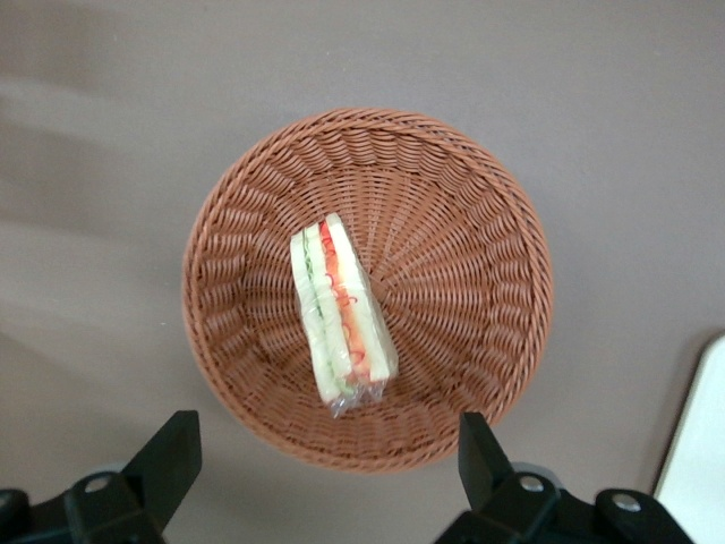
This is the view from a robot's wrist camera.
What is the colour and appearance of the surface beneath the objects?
A plain, smooth grey surface.

What forward distance along the gripper's axis separates the fingertips from the basket at x=476, y=285? Give it in centimeters. Digits only.
22

In the wrist cam, what up/down offset separates the end effector's pointing axis from the basket at x=476, y=285? Give it in centimeters.
1 up

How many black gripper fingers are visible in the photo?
Two gripper fingers.

At what distance from the camera does the sandwich at x=339, y=314 appear? Give it in centimeters. Digits only.
30

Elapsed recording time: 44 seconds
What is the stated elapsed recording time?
The stated elapsed recording time is 44 seconds.

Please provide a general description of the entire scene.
A wrapped sandwich with a red and green filling lies inside a round, brown woven basket on a plain grey surface. The two black fingers of a gripper extend into view from the bottom edge. Part of a white object with a rounded corner is visible at the lower right.

